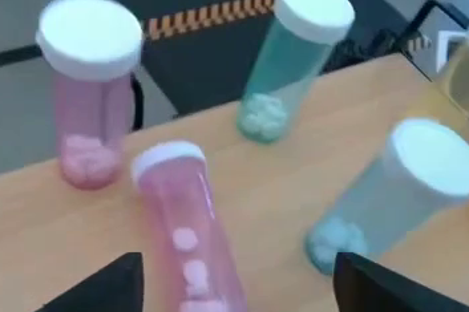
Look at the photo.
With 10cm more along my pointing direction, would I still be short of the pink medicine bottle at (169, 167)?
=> nope
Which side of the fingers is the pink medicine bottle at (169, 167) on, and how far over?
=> 2.0cm to the left
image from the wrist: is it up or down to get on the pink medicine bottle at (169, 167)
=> up
